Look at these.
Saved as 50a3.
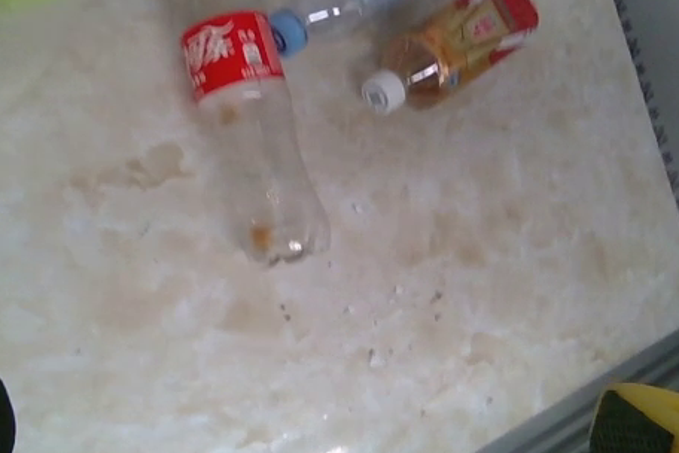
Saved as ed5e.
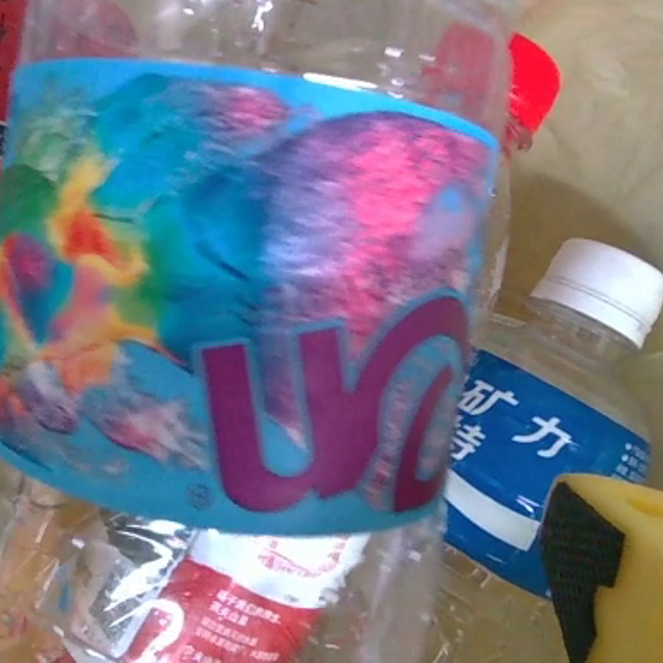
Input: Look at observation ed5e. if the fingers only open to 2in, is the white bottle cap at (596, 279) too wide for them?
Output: No
